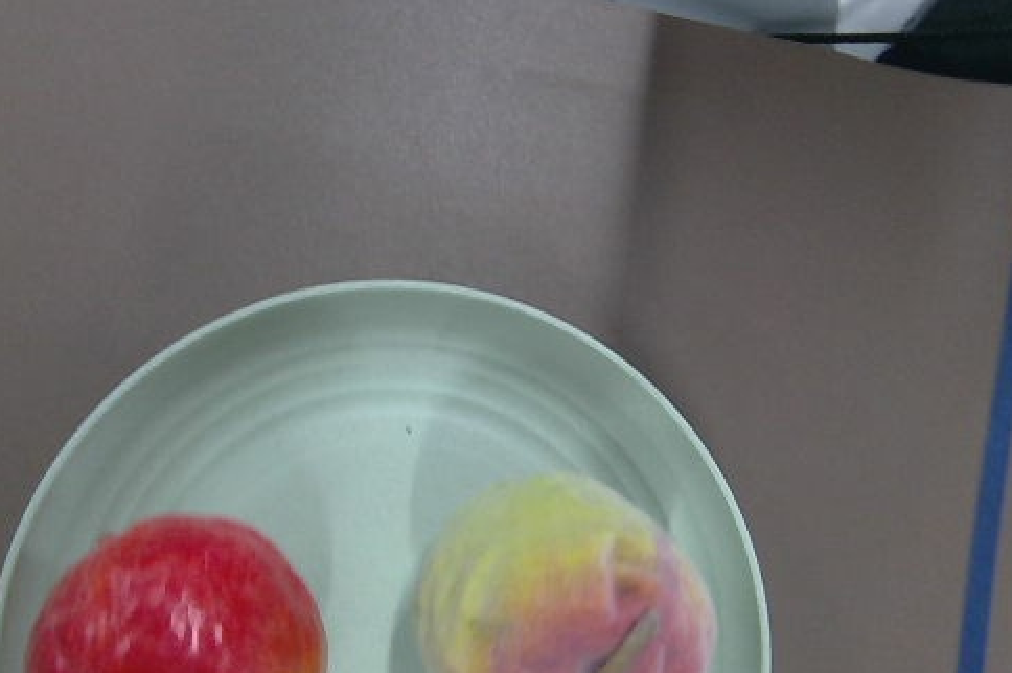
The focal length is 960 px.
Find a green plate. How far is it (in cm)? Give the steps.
Location: (333, 416)
Opposite edges: (3, 573), (757, 573)
Apparent size = 757 − 3 = 754 px
Real size ≈ 22.4 cm
Distance = focal length × real size / apparent size = 960 × 22.4 / 754 = 28.5 cm
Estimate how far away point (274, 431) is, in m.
0.31
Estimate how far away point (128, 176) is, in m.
0.32
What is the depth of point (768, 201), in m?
0.34
